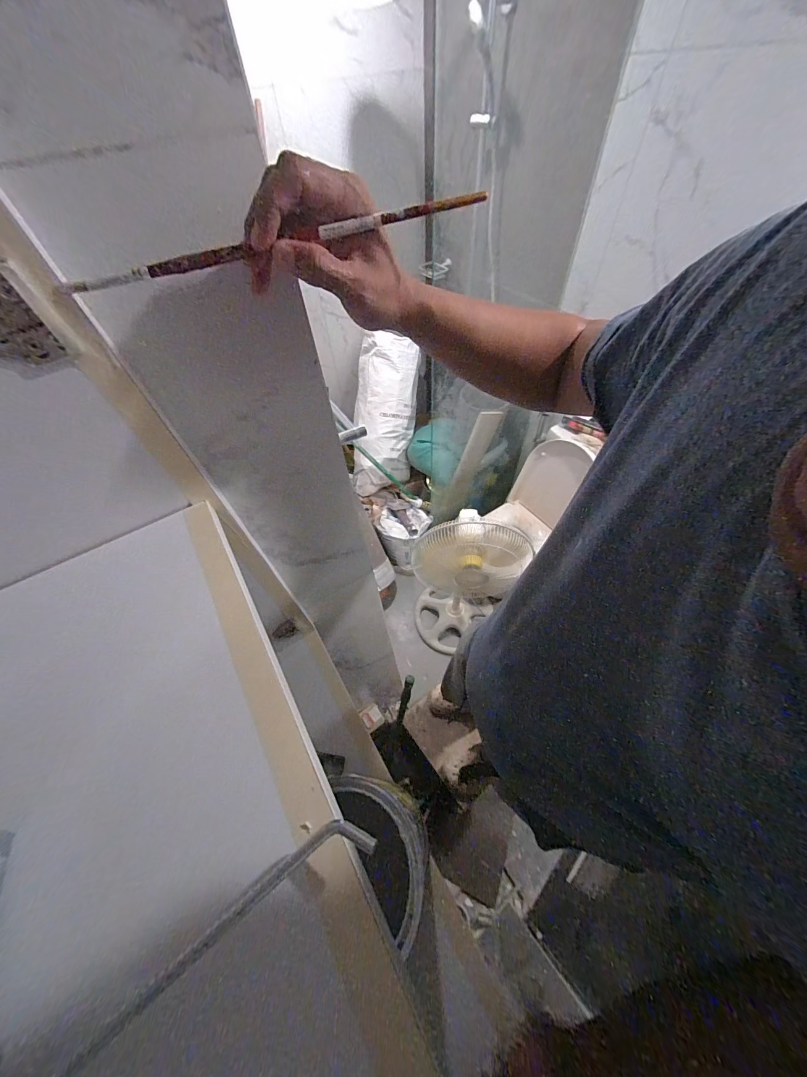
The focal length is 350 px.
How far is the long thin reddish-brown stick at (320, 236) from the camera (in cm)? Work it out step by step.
Endpoints: (63, 292), (488, 199)
Physical size ≈ 29.7 cm
Size in pixels = sqrt((488 - 63)^2 + (292 - 199)^2) = 435 px
Distance = focal length * physical size / size in pixels = 350 * 29.7 / 435 = 23.9 cm
